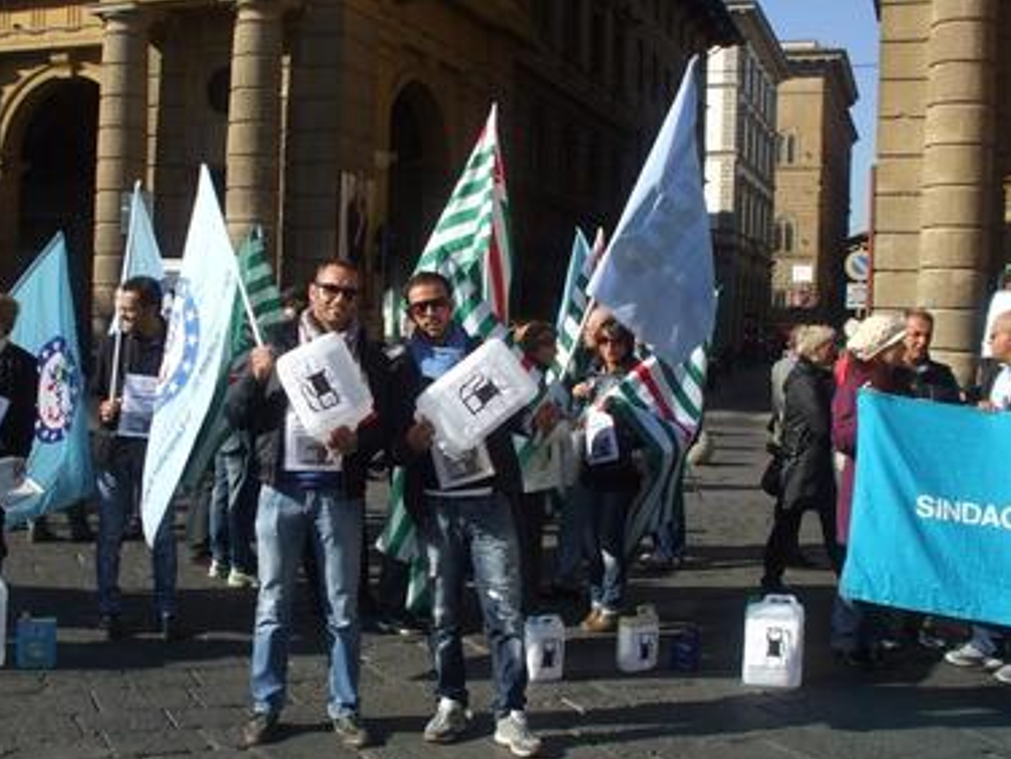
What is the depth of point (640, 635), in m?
7.268
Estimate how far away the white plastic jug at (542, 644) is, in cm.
703.5
